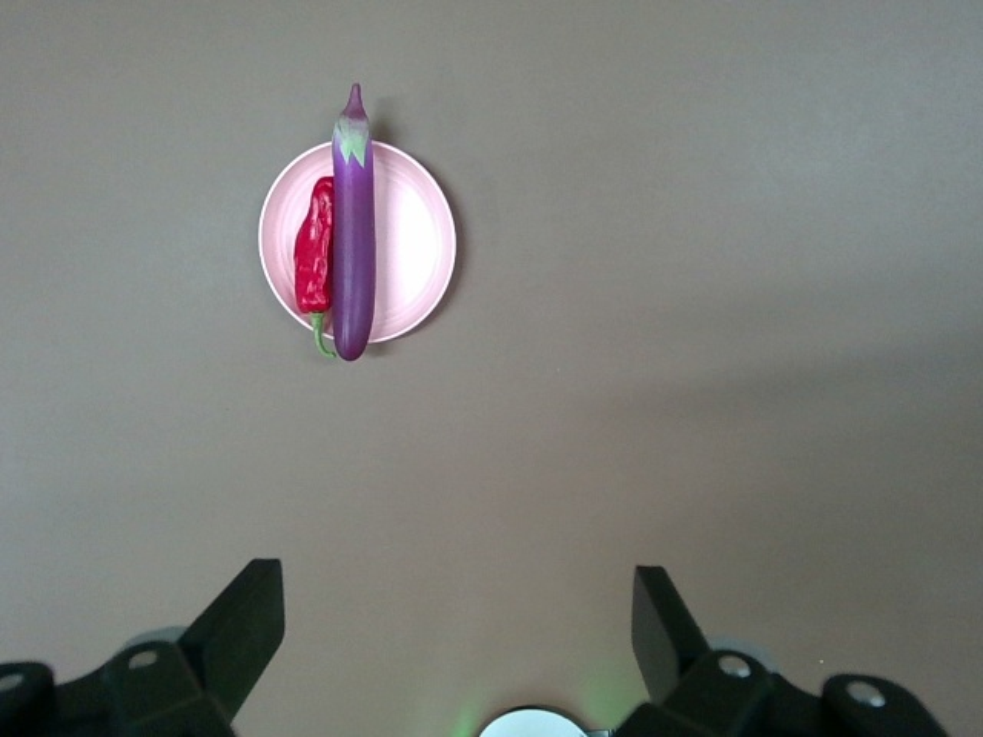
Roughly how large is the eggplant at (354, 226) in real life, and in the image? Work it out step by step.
Actual span ≈ 25.3 cm
Endpoints: (354, 85), (354, 360)
Span in the image = 360 - 85 = 275 px
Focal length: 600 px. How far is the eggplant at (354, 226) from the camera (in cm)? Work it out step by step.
Distance = focal length × actual span / span in the image = 600 × 25.3 / 275 = 55.2 cm
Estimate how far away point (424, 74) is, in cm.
57.5
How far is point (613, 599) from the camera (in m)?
0.67
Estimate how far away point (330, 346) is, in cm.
63.1
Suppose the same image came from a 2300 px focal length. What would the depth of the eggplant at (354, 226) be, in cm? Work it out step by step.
Distance = focal length × actual span / span in the image = 2300 × 25.3 / 275 = 211.6 cm
